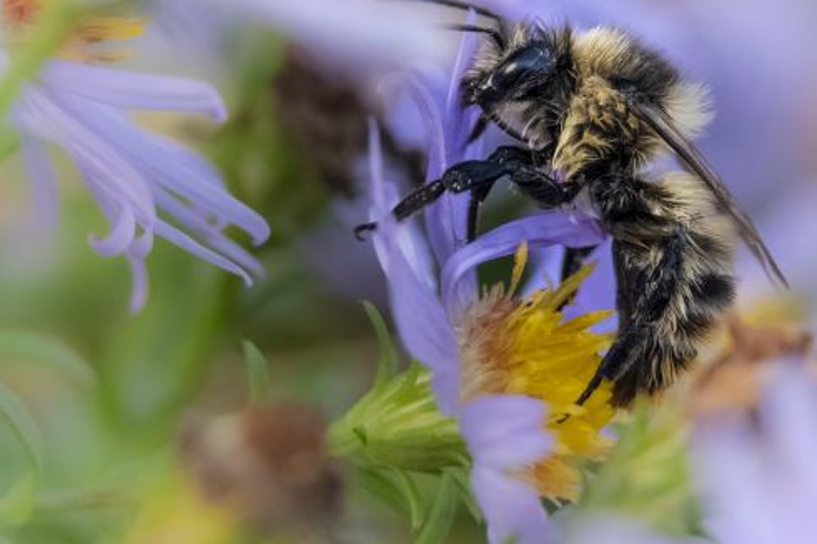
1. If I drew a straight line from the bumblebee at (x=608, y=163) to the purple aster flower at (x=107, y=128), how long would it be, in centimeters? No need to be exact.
2 cm
